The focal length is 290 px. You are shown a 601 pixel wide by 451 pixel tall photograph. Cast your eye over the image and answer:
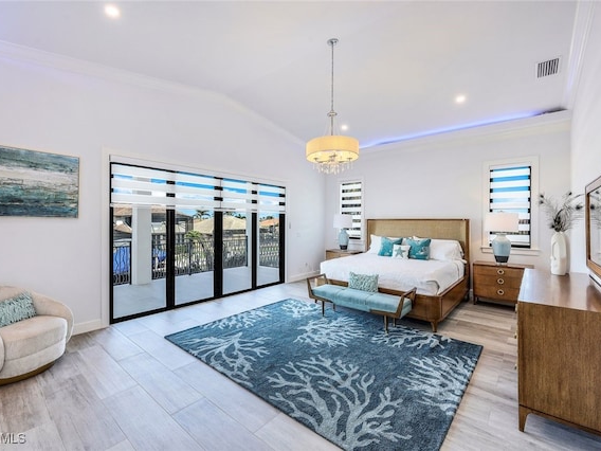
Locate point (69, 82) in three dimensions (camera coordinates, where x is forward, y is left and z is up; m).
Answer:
(3.37, 2.80, 1.73)

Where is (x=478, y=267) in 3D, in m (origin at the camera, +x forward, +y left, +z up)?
(4.79, -2.90, -0.68)

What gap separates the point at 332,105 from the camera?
15.1 feet

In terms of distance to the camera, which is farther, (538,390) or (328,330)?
(328,330)

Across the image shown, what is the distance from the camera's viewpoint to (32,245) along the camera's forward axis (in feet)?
10.3

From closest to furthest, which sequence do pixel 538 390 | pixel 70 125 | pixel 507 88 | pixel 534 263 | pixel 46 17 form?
1. pixel 538 390
2. pixel 46 17
3. pixel 70 125
4. pixel 507 88
5. pixel 534 263

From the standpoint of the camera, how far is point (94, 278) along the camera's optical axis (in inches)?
142

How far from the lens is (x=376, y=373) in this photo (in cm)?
266

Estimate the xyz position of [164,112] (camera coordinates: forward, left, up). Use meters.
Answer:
(4.24, 2.05, 1.70)

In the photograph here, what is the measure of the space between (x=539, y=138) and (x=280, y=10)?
4613 mm

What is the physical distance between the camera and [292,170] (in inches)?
254

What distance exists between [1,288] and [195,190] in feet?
8.44

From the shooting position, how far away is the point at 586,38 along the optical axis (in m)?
2.80

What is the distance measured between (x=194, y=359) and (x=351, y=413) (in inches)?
64.8

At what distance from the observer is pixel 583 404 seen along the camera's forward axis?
1794 millimetres

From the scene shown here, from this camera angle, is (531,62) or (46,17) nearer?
(46,17)

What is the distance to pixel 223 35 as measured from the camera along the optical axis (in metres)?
3.19

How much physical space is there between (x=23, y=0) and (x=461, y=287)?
6.33 metres

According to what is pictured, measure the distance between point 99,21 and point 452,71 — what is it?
412cm

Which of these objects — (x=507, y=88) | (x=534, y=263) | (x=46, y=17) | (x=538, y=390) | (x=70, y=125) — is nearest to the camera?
(x=538, y=390)

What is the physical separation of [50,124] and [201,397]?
136 inches

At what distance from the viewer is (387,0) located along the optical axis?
9.29 ft

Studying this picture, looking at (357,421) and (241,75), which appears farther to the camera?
(241,75)
